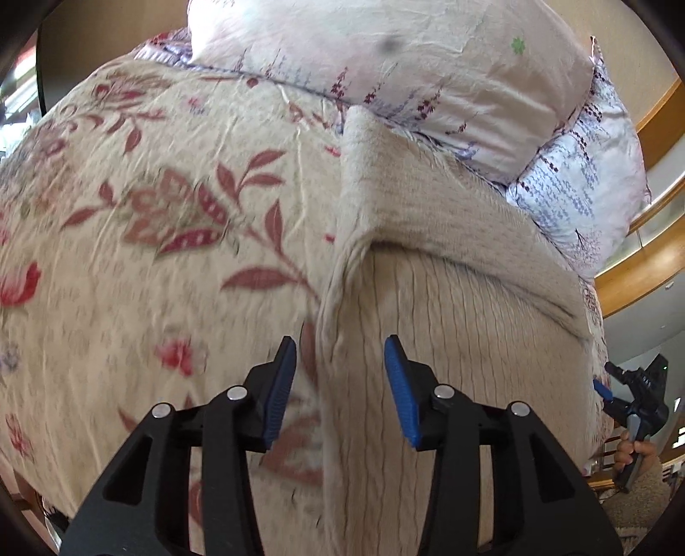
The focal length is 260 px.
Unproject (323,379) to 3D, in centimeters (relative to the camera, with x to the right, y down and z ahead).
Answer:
(-0.9, 4.9, 12.2)

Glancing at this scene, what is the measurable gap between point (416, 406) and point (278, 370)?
0.049 meters

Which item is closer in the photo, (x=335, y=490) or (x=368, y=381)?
(x=335, y=490)

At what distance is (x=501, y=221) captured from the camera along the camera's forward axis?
0.889 feet

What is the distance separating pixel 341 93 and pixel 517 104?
226mm

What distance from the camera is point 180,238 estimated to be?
12.7 centimetres

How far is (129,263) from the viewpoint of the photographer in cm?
10.7

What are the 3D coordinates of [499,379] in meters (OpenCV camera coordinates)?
(0.125, 0.079, 0.170)

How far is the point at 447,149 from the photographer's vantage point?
305 mm

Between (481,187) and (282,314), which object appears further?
(481,187)

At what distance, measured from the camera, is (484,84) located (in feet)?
0.663

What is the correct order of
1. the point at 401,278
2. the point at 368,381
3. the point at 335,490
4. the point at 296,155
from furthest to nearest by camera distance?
the point at 296,155 → the point at 401,278 → the point at 368,381 → the point at 335,490

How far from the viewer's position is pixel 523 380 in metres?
0.183

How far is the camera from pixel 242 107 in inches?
7.69

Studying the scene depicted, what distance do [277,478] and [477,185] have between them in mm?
375

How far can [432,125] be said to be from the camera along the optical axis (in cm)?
27.1

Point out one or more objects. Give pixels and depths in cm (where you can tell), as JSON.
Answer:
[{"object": "cream cable-knit sweater", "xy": [450, 342]}, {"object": "wooden bed rail", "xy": [642, 265]}, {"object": "floral bedspread", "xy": [150, 300], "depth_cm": 10.6}]

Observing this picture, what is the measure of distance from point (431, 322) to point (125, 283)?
0.184 m
